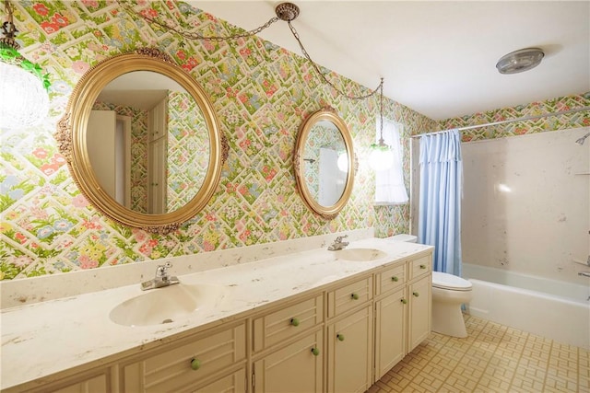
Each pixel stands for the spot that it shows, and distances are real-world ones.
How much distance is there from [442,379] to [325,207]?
1449mm

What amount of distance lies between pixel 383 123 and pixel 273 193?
1682 millimetres

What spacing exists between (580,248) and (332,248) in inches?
109

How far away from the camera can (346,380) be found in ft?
4.81

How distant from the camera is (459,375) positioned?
1.86 m

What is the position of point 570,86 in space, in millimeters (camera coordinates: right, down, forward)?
(2621, -1054, 2492)

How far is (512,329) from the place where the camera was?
8.20ft

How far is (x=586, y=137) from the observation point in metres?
2.66

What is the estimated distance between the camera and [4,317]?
3.06 feet

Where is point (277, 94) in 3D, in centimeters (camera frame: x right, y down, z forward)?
(-12, -71, 181)

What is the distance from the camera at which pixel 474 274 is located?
3389mm

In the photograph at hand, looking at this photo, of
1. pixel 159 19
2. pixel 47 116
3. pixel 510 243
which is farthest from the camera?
pixel 510 243

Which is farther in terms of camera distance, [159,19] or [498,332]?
[498,332]

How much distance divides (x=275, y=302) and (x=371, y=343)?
90 cm

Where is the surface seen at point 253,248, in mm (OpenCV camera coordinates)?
(-262, 330, 1672)

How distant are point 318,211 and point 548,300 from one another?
2239mm

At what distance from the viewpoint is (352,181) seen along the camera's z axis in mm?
2357

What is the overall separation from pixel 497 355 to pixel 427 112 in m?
2.68

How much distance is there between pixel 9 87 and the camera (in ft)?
3.01

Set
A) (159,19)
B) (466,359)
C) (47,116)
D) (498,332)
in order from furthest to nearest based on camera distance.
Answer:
(498,332), (466,359), (159,19), (47,116)

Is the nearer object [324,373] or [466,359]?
[324,373]

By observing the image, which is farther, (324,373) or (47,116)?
(324,373)

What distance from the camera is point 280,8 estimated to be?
143 cm
